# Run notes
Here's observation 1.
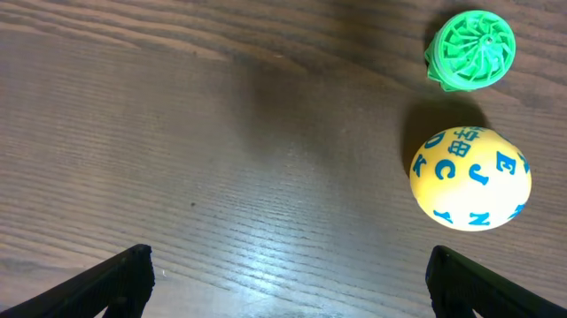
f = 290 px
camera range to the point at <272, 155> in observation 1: 23 centimetres
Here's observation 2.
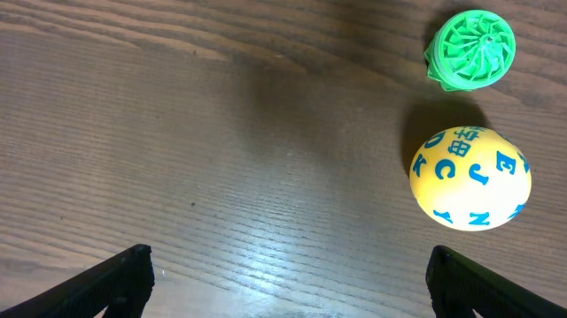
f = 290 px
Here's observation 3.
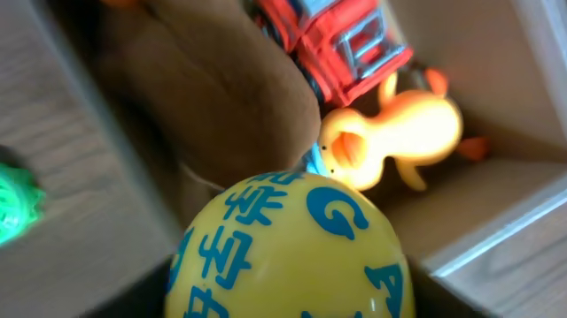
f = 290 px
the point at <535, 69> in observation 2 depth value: 21 centimetres
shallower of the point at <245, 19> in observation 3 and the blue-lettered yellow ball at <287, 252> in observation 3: the blue-lettered yellow ball at <287, 252> in observation 3
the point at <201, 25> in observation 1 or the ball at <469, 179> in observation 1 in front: the ball at <469, 179> in observation 1
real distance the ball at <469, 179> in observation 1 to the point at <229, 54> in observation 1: 19 centimetres
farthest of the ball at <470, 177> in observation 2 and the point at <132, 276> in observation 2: the ball at <470, 177> in observation 2
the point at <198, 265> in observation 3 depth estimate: 6 centimetres
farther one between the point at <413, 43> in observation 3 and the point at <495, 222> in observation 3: the point at <413, 43> in observation 3
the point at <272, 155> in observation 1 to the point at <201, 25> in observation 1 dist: 12 centimetres
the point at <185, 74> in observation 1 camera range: 23 centimetres
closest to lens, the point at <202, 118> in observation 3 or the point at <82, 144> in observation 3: the point at <202, 118> in observation 3
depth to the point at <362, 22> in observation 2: 22 centimetres
